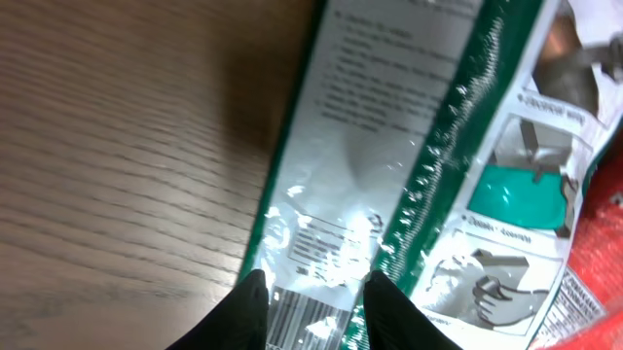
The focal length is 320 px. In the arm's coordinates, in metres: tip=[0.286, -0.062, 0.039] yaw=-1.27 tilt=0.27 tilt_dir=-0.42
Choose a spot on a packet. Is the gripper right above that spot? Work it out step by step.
Packet: at (442, 140)
Going straight down, the gripper lands at: (295, 236)
Gap right in the image ≈ 0.054 m
Gap up in the image ≈ 0.041 m
Image right, in the arm's axes = (cos(yaw), sin(yaw)) = (cos(-1.27), sin(-1.27)) = (0.296, -0.955)
Image up, in the arm's axes = (-sin(yaw), cos(yaw)) = (0.955, 0.296)
Move = gap right × image right + gap up × image up = 0.054 × (0.296, -0.955) + 0.041 × (0.955, 0.296) = (0.055, -0.039) m
Target = tip + move = (0.286, -0.062) + (0.055, -0.039) = (0.341, -0.101) m
Distance to move = √(0.055² + (-0.039)²) = 0.067 m
Lined up (within 0.02 m)? 0.067 ≥ 0.02, so no
